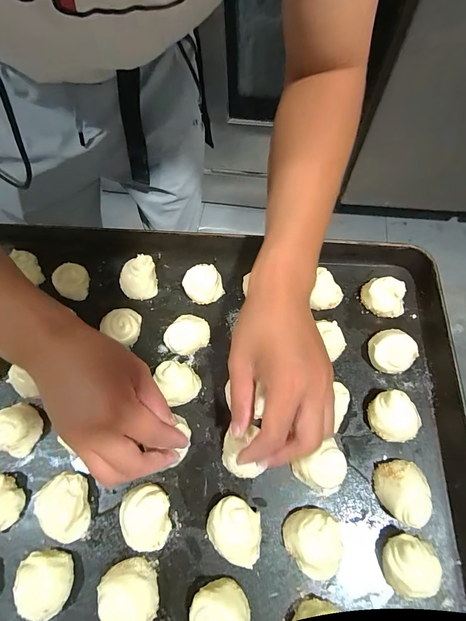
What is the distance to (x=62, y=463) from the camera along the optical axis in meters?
0.309

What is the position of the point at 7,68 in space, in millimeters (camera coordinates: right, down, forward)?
(-286, -306, 406)

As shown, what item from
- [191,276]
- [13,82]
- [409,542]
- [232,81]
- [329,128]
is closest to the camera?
[409,542]

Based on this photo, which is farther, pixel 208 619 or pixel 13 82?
pixel 13 82

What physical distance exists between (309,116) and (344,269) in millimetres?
168

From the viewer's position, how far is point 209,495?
0.951 ft

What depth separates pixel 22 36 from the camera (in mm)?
247

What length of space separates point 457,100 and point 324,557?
4.211 feet

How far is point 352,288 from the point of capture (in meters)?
0.374

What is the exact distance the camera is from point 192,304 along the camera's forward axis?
0.371 m

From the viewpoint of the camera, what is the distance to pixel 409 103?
3.565 ft

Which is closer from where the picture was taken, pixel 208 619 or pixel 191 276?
pixel 208 619

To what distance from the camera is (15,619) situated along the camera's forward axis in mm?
259

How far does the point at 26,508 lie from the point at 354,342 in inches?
14.00

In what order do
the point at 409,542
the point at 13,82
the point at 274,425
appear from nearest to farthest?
the point at 274,425, the point at 409,542, the point at 13,82

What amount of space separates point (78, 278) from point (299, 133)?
0.278 meters

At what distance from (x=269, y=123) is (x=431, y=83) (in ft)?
1.698

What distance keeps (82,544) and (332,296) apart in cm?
33.2

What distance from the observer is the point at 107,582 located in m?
0.249

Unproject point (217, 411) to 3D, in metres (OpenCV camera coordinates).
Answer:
(-0.016, 0.101, 0.320)

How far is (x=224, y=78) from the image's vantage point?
99.3cm

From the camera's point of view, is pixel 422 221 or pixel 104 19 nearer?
pixel 104 19

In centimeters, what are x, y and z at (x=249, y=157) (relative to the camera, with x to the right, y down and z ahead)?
(6.8, -61.4, 128.9)
